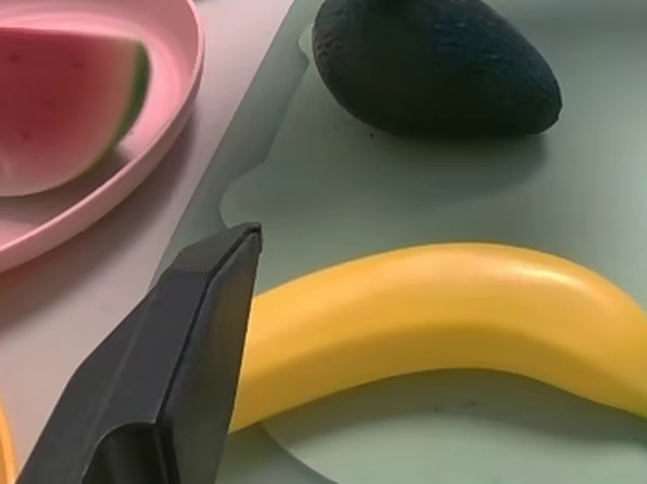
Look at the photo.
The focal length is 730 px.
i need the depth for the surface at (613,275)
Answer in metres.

0.227m

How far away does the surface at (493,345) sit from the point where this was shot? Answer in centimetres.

19.6cm

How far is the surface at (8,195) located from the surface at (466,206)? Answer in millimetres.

168mm

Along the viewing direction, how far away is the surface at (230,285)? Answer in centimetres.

10.8cm

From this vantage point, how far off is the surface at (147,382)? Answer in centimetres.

8.6cm

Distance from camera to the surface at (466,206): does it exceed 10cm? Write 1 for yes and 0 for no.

1

